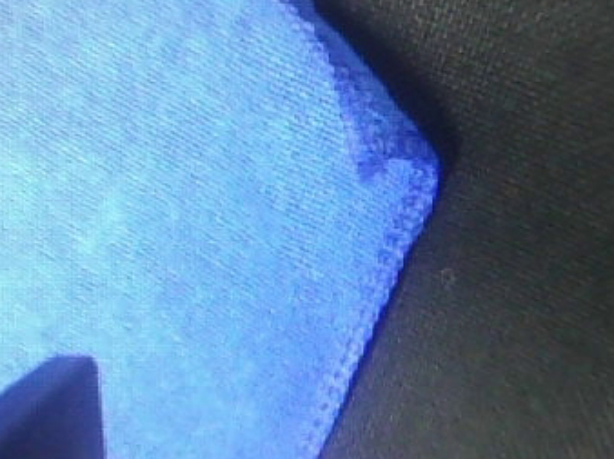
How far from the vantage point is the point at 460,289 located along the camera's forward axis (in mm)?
167

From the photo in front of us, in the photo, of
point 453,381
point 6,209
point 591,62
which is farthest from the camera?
point 6,209

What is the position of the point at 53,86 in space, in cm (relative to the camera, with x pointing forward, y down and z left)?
(19.6, -3.0, 5.3)

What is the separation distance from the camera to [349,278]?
0.573ft

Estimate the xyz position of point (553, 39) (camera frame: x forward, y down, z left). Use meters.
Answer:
(0.149, -0.032, -0.041)

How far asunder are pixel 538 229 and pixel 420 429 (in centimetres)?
4.7

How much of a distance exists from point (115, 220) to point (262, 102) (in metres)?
0.045

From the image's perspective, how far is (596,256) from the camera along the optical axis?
0.154 m

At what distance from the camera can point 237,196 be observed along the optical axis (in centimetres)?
18.2

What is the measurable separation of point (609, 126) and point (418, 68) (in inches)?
1.38

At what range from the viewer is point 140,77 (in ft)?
0.608

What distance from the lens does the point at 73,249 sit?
0.667ft

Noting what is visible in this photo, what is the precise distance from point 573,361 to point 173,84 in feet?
0.306

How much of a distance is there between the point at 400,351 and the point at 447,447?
20 mm

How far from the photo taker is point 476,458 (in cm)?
17.3

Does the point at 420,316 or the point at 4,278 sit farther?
the point at 4,278

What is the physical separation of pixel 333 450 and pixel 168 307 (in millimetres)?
46

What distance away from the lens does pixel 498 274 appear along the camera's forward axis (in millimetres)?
163

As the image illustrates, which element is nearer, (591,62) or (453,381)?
(591,62)

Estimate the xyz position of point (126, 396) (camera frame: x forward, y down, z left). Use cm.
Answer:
(20.7, 3.6, 3.9)

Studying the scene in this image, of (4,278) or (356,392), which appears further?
(4,278)

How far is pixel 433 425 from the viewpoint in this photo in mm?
176

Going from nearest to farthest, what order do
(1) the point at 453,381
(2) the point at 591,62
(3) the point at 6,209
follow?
(2) the point at 591,62
(1) the point at 453,381
(3) the point at 6,209
